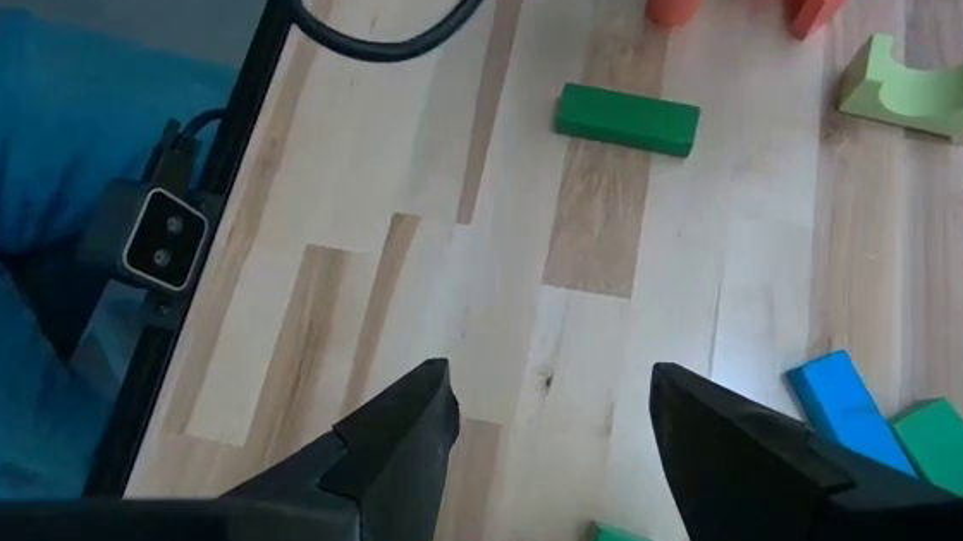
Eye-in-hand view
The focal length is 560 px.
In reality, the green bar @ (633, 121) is three centimetres wide.
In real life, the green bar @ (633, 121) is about seven centimetres long.
